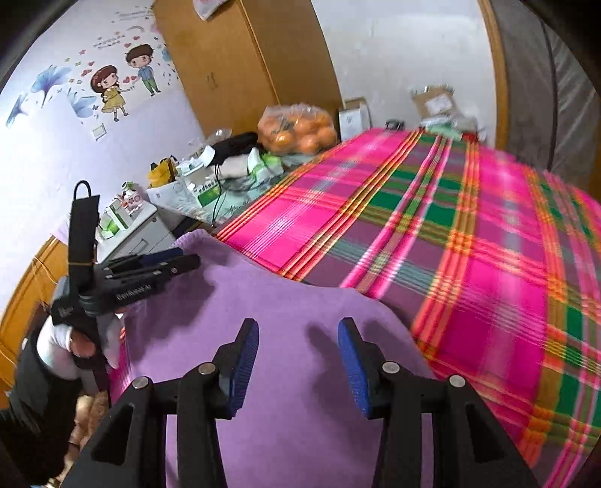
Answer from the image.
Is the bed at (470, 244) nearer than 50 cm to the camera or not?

Yes.

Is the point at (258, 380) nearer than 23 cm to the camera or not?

Yes.

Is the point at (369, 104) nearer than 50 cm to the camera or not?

No.

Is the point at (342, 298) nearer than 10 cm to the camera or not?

No.

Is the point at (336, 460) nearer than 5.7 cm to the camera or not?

No.

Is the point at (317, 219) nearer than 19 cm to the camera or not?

No.

